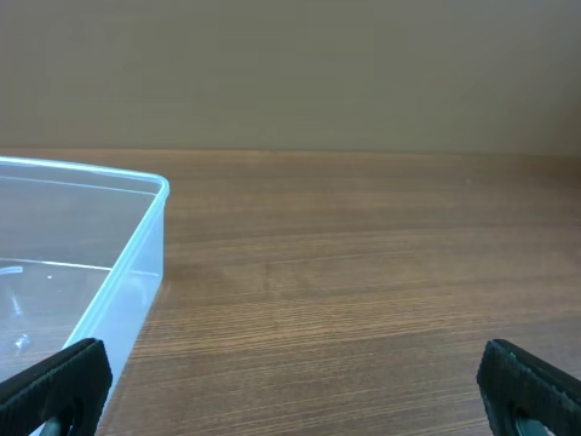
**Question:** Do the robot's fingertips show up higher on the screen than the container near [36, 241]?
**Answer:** No.

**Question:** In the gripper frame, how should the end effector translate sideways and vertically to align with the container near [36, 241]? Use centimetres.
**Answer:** Go 23.1 centimetres to the left and 9.8 centimetres down.

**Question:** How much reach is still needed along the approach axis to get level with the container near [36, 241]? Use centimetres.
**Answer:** 23.1 centimetres or so.

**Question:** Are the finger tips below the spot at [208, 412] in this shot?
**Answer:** No.

